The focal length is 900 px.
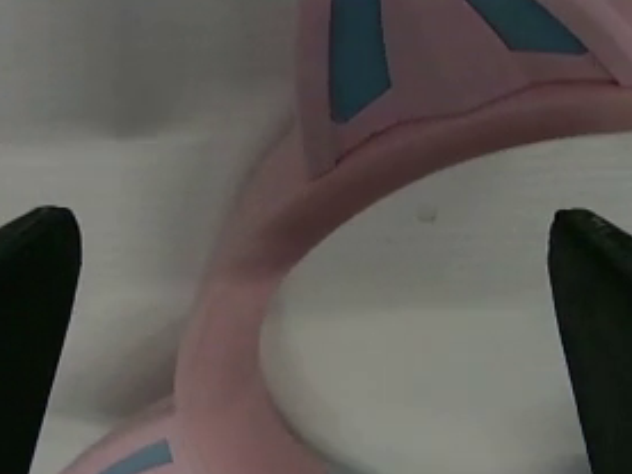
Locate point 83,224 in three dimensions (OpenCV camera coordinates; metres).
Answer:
(-0.049, -0.003, 0.189)

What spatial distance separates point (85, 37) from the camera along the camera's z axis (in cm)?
15.7

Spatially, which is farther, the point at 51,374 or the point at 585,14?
the point at 51,374

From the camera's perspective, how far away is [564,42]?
0.119m

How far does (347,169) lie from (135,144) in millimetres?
55

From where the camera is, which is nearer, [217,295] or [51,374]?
[51,374]

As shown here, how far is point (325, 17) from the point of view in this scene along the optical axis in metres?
0.126

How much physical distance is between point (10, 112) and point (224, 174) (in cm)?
4.2

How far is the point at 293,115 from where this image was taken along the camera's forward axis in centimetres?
16.8

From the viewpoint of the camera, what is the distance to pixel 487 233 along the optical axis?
0.615 feet

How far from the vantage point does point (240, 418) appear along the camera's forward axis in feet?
0.686

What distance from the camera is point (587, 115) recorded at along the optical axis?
0.122 metres

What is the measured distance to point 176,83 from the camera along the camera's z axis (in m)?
0.164

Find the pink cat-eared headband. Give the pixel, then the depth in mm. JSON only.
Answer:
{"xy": [523, 83], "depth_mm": 124}

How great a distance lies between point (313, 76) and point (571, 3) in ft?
0.127

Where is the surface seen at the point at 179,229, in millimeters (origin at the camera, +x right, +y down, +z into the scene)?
(-29, -2, 189)

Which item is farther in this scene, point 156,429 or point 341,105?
point 156,429

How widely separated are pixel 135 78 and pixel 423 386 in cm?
10.7
